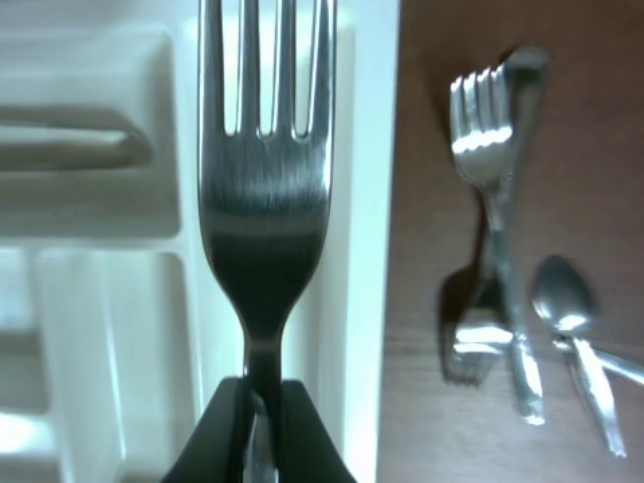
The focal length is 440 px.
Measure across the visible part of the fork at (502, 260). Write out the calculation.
Real span ≈ 20.8 cm
Edge pixels: (473, 73), (527, 422)
Span in the image = √((527 − 473)² + (422 − 73)²) = 353 px
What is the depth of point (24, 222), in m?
0.255
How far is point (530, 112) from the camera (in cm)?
22.4
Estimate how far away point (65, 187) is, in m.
0.261
